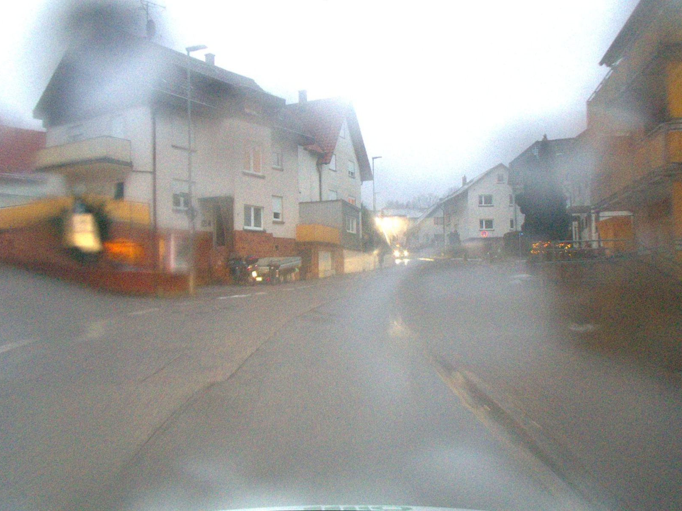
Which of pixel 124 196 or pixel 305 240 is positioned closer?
pixel 124 196

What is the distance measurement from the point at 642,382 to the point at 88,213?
19.7m

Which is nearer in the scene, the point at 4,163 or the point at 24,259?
the point at 24,259

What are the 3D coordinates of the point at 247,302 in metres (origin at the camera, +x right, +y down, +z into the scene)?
(-2.54, 1.21, 18.54)

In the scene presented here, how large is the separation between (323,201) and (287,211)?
530 cm

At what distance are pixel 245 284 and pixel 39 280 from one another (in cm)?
837

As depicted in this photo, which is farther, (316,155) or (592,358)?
(316,155)

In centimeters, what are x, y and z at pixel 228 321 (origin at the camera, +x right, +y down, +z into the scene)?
(-234, 131, 1425)

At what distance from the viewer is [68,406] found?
6740 mm

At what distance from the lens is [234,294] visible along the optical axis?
22.9 m

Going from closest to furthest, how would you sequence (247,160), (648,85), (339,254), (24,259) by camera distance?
(648,85) < (24,259) < (247,160) < (339,254)

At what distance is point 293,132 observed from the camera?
125 ft

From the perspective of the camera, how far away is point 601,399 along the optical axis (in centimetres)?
675

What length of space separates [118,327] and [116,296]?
334 inches

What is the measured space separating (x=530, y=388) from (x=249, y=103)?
28.7 metres

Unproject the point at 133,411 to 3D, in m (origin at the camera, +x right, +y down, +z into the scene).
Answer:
(-2.03, 1.46, 6.69)

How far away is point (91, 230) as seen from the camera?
2307cm

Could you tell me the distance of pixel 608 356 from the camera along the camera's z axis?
8.81m

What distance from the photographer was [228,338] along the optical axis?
447 inches

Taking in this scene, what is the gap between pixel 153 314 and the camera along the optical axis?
15540 millimetres

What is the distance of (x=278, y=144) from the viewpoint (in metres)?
38.5

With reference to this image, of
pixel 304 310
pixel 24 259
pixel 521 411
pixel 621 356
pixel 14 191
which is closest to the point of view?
pixel 521 411

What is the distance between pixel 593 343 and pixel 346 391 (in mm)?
4132
